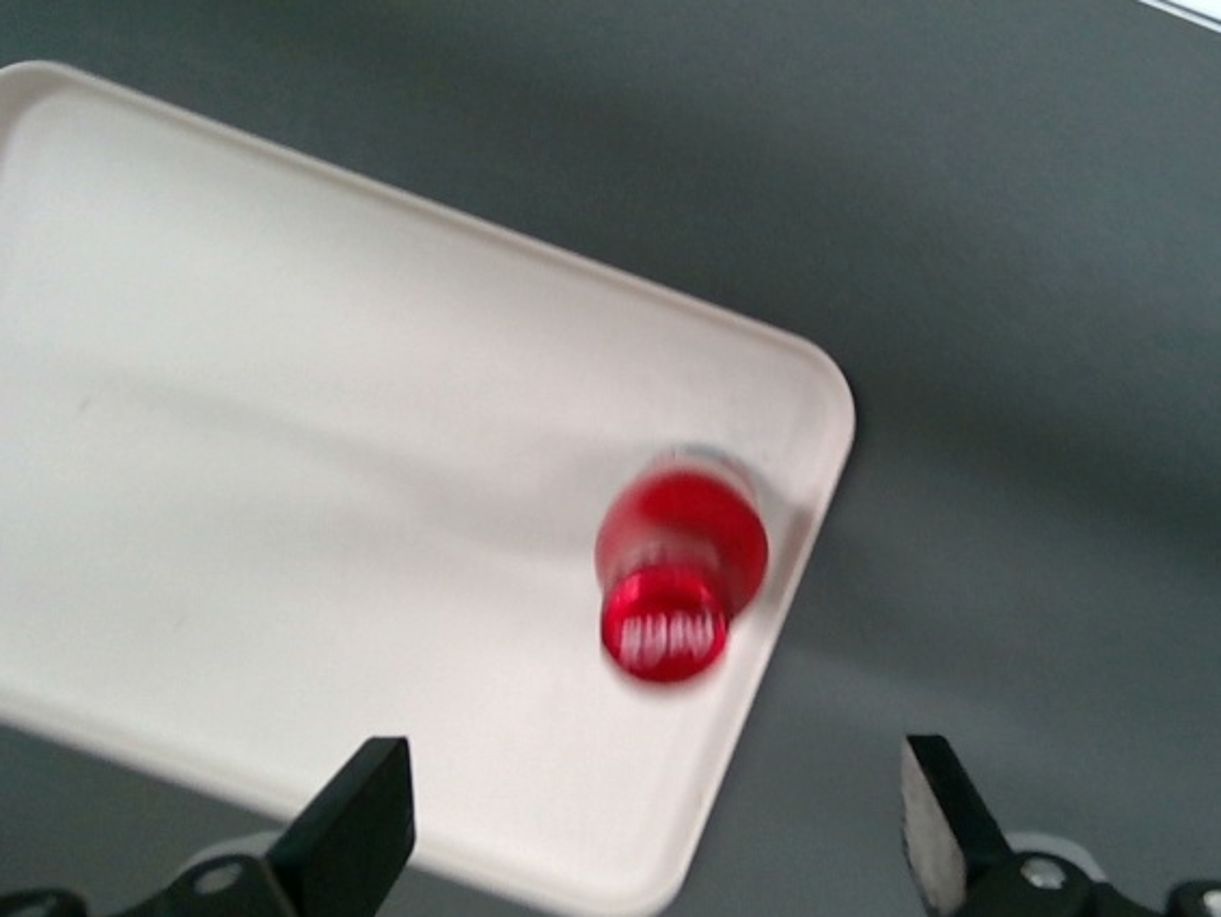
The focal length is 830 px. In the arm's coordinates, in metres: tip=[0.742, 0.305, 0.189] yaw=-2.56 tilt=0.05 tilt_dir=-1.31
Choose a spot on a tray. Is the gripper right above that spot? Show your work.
Tray: at (326, 445)
Spot straight below the gripper: (654, 704)
Gap right in the picture ≈ -0.145 m
Gap up in the picture ≈ 0.050 m
Picture right, in the arm's axes = (cos(yaw), sin(yaw)) = (cos(-2.56), sin(-2.56)) = (-0.836, -0.549)
Picture up, in the arm's axes = (-sin(yaw), cos(yaw)) = (0.549, -0.836)
Move = gap right * picture right + gap up * picture up = -0.145 * (-0.836, -0.549) + 0.050 * (0.549, -0.836) = (0.149, 0.038) m
Goal = tip + move = (0.742, 0.305) + (0.149, 0.038) = (0.891, 0.343) m
Length of the move = sqrt(0.149^2 + 0.038^2) = 0.154 m
Lined up (within 0.02 m)? 0.154 >= 0.02, so no
